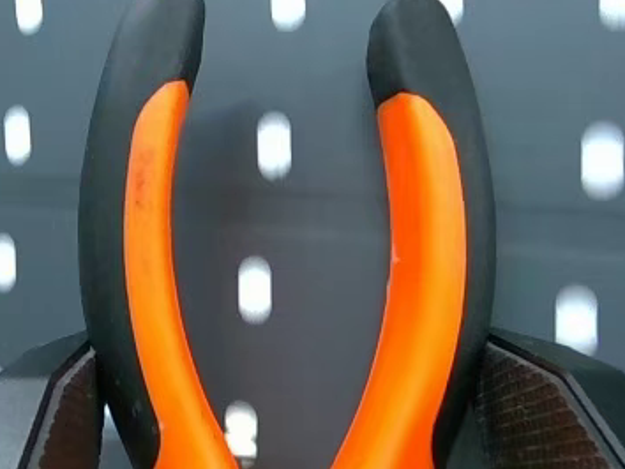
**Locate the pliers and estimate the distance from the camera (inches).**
x=384, y=413, 3.5 in

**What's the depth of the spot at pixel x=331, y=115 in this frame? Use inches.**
The spot at pixel x=331, y=115 sits about 4.5 in away.

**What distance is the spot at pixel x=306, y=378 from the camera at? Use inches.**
Estimated at 4.3 in.

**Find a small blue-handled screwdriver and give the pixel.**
I can't find the small blue-handled screwdriver in this picture.

